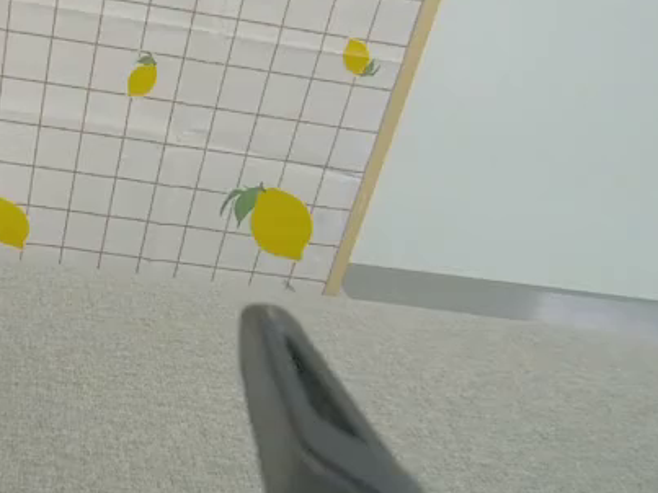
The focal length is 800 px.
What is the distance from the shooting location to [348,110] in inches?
38.75

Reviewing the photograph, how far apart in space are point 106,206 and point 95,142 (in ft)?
0.271

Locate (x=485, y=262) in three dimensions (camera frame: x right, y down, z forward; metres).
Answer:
(0.219, 0.023, 1.341)

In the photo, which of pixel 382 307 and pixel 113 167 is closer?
pixel 382 307

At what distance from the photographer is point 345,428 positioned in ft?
0.347

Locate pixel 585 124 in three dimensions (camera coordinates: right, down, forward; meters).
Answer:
(0.332, -0.166, 1.277)

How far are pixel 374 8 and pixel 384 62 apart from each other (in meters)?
0.062

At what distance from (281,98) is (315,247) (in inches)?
7.88

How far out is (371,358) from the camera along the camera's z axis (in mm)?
444

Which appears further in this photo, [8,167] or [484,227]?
[484,227]

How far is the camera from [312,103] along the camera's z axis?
38.13 inches

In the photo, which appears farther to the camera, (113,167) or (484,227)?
(484,227)

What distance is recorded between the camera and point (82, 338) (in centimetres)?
37.3

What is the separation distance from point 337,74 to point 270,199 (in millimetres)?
162

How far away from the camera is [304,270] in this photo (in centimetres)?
105.7

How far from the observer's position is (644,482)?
410 millimetres

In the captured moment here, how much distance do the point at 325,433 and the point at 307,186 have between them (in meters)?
0.914

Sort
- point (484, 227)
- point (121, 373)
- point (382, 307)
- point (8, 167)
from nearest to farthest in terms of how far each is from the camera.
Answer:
point (121, 373) → point (382, 307) → point (8, 167) → point (484, 227)

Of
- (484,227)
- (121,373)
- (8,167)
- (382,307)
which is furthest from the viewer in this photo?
(484,227)

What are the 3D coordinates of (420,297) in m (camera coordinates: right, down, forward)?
(0.130, 0.079, 1.345)

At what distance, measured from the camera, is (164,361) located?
379mm

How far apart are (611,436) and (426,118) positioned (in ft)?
2.632

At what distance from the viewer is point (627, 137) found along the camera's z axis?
4.293 ft
